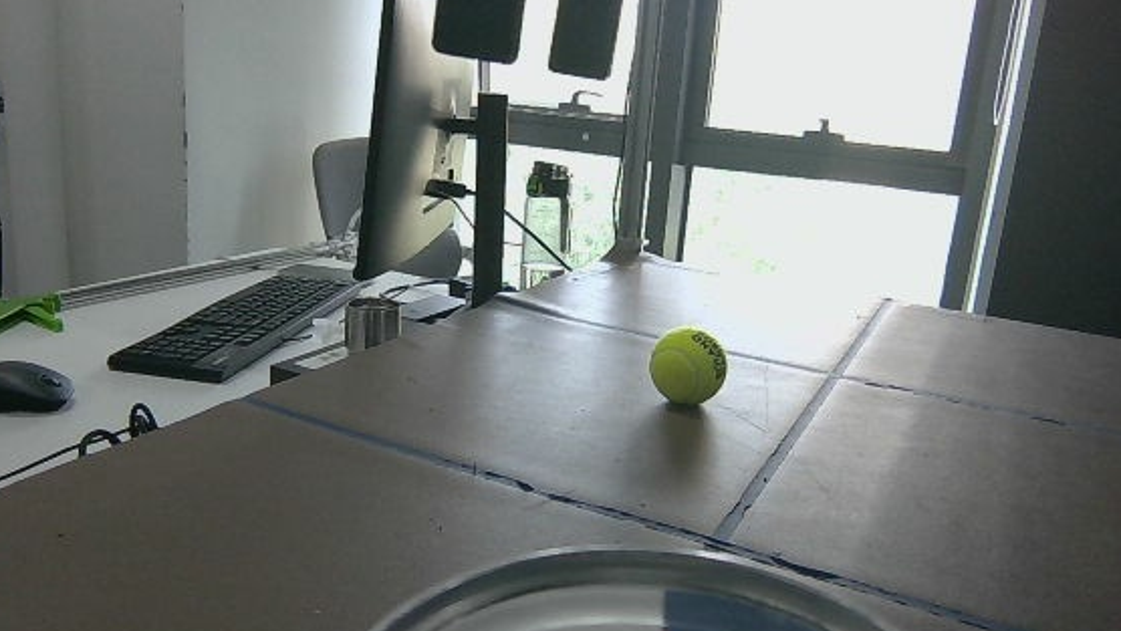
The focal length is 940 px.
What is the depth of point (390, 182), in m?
1.03
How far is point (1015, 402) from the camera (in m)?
0.90
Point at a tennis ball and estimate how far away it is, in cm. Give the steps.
Pixel: (686, 365)
Opposite edges: (661, 393), (715, 338)
Apparent size = sqrt((715 - 661)^2 + (393 - 338)^2) = 77 px
Physical size: about 6.6 cm
Depth = focal length * physical size / apparent size = 940 * 6.6 / 77 = 80.6 cm
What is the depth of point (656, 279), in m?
1.31
